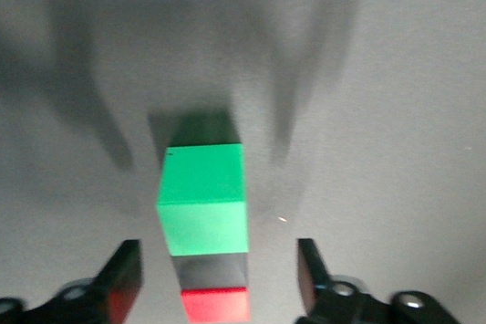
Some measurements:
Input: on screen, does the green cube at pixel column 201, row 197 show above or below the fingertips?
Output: above
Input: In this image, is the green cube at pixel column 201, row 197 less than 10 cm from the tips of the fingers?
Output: yes
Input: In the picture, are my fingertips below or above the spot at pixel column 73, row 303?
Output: above
